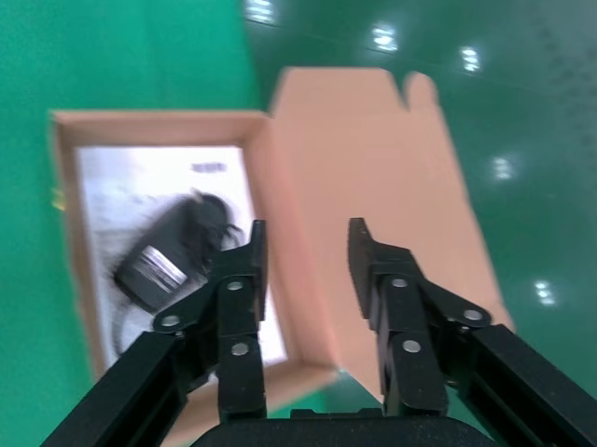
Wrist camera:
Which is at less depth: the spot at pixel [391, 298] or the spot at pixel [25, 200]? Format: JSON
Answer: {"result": "spot at pixel [391, 298]"}
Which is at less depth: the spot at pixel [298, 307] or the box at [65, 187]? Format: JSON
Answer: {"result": "box at [65, 187]"}
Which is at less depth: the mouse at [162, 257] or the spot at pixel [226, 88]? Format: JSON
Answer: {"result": "mouse at [162, 257]"}
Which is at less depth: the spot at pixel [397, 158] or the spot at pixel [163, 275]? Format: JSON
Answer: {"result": "spot at pixel [163, 275]"}
